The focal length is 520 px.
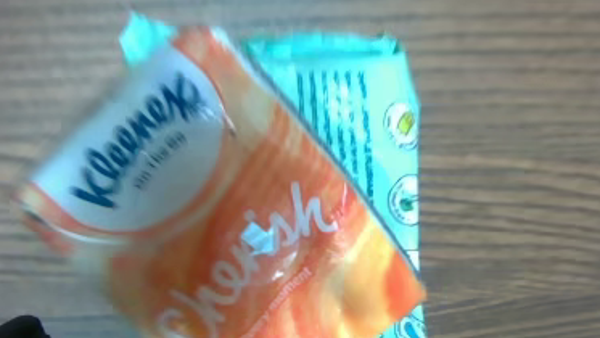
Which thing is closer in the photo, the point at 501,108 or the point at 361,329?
the point at 361,329

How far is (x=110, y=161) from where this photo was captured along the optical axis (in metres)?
0.098

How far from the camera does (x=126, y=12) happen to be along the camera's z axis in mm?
223

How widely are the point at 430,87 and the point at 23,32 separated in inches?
7.09

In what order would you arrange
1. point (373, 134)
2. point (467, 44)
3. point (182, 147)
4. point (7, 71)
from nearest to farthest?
point (182, 147), point (373, 134), point (7, 71), point (467, 44)

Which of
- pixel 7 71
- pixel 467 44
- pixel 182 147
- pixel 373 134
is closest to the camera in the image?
pixel 182 147

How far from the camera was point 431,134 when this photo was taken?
251 mm

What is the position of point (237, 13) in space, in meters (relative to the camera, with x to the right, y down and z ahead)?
(-0.027, -0.069, 0.231)

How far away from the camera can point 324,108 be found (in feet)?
0.416

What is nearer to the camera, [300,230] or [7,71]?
[300,230]

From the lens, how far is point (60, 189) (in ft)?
0.319

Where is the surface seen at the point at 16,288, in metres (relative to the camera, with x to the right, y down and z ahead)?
(-0.118, 0.050, 0.223)

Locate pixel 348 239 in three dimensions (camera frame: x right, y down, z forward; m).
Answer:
(0.010, 0.014, 0.107)

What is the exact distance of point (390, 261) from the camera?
0.110 m

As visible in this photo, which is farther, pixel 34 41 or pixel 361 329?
pixel 34 41

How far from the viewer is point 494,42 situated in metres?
0.254

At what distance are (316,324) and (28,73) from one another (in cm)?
17.4

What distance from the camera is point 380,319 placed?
11.2cm

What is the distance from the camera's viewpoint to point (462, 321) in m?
0.261

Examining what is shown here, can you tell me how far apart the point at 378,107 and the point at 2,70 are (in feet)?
0.549

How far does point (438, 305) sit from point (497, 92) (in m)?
0.110

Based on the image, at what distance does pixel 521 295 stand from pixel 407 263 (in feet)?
0.606

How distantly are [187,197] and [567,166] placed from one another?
232 mm
